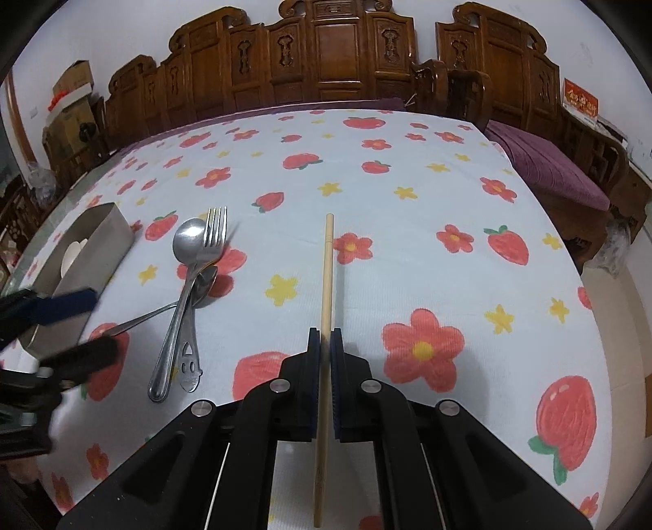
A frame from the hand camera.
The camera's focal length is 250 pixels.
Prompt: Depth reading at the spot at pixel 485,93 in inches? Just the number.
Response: 15.9

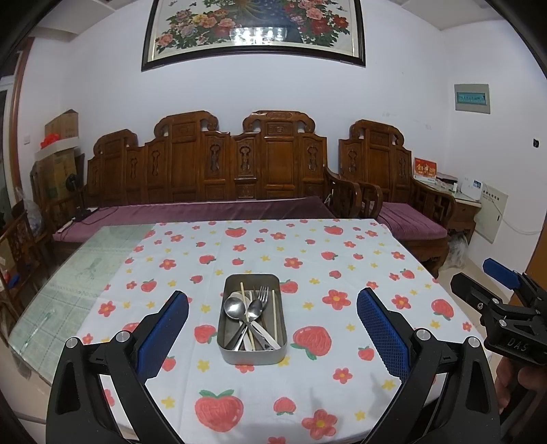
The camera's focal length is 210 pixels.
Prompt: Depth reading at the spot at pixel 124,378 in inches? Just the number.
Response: 1.7

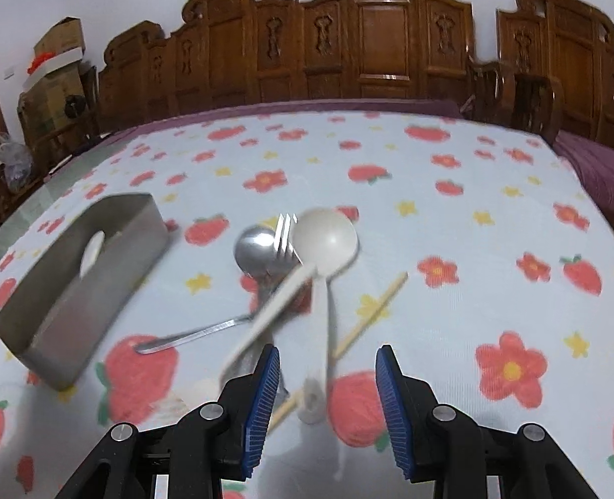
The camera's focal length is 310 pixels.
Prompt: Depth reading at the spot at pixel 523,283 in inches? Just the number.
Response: 8.1

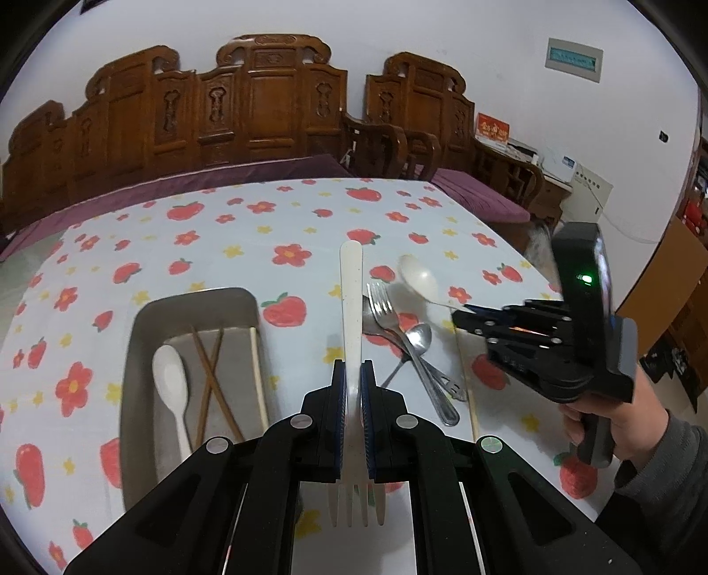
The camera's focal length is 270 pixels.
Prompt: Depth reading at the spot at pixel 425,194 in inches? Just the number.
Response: 25.2

